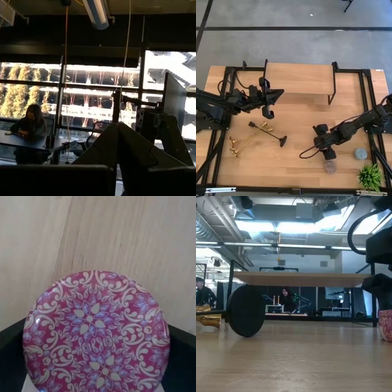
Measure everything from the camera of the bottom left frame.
Question: how far to the pink patterned tin at (96, 329) from the fingertips
Measure in m.
Answer: 0.034 m.

